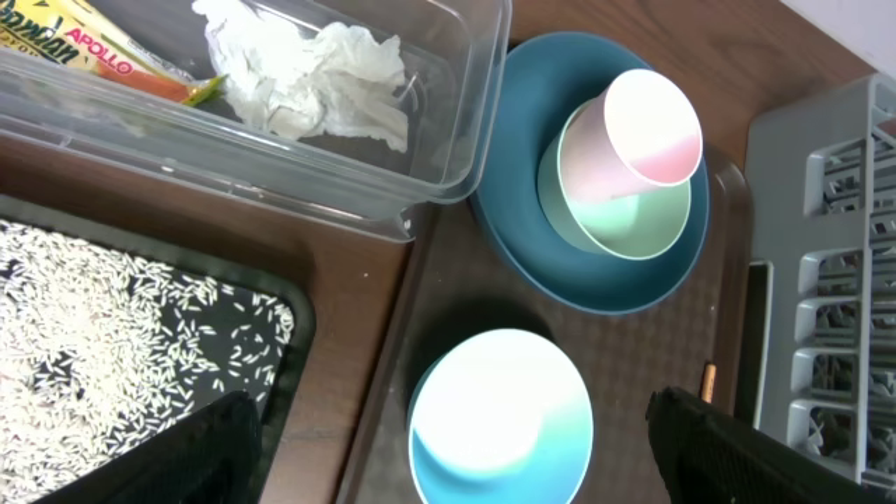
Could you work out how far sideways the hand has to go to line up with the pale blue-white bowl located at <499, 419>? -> Estimate: 3.3 centimeters to the right.
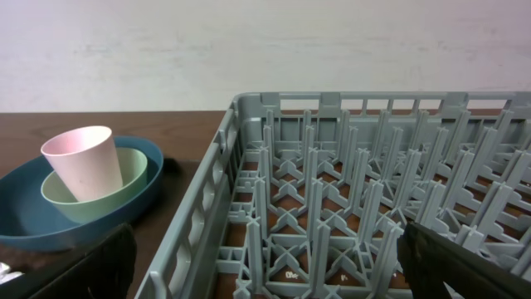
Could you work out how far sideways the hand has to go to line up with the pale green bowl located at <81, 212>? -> Estimate: 19.8 centimeters to the left.
